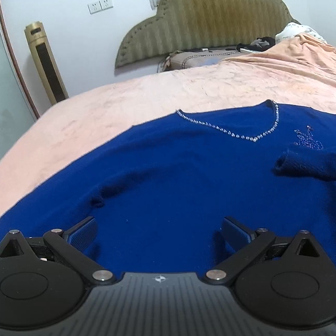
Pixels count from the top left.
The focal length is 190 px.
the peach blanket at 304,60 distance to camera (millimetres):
525
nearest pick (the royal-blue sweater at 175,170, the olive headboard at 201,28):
royal-blue sweater
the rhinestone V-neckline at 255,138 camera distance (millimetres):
245
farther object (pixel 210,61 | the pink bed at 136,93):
pixel 210,61
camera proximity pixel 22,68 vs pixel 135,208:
pixel 135,208
